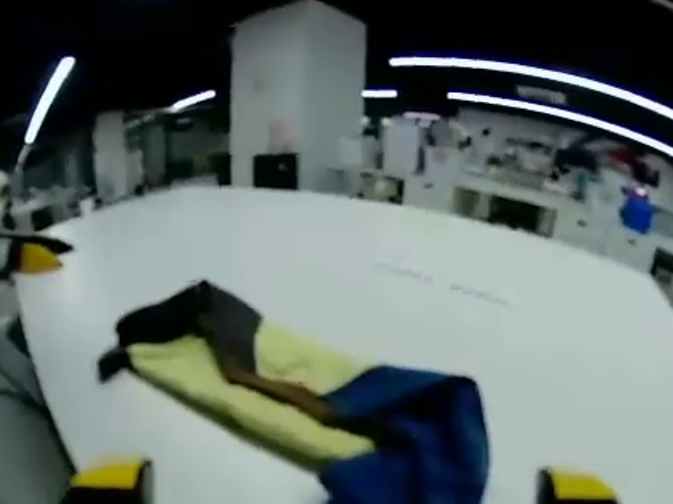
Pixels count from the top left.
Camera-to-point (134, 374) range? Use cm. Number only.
31.7
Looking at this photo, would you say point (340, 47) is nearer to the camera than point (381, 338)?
No
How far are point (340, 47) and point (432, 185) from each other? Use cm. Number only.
187.2
